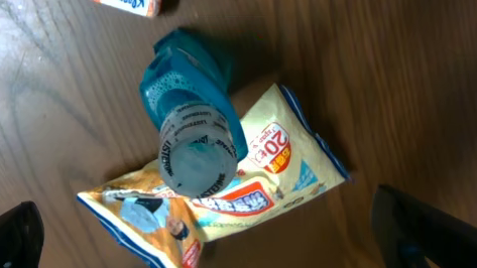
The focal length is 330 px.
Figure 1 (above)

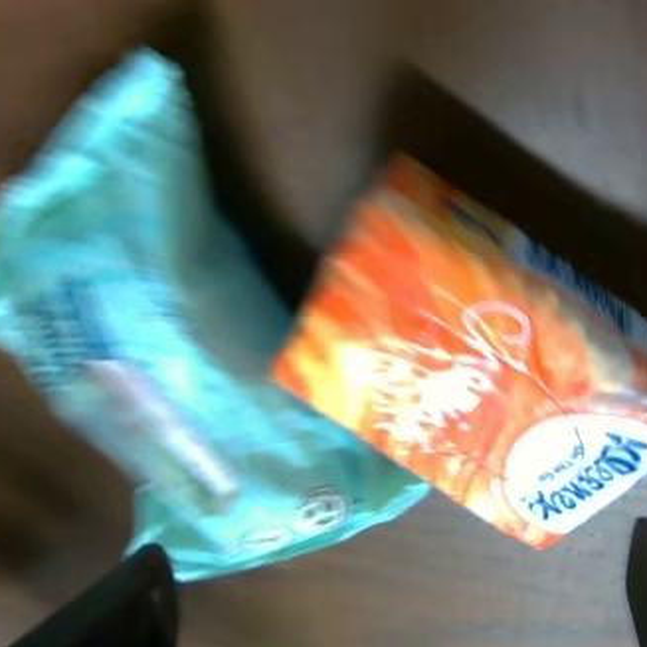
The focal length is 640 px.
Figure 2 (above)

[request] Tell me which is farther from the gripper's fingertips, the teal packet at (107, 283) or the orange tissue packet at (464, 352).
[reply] The teal packet
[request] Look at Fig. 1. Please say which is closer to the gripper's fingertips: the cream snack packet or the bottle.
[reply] The bottle
